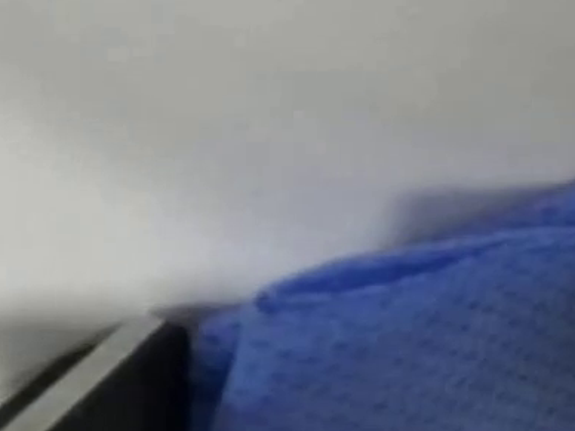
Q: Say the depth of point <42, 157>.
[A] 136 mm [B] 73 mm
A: A
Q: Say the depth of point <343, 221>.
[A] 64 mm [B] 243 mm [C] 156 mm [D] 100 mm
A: C
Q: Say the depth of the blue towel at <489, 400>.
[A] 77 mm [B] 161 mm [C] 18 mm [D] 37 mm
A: B
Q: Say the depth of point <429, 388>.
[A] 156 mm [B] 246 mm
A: A
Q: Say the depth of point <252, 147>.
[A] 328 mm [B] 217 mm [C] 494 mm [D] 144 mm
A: D
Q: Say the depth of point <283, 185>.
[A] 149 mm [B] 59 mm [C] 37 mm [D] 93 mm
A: A
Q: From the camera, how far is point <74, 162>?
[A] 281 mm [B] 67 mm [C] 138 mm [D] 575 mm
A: C
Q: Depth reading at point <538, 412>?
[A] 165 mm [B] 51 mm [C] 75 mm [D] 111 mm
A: A
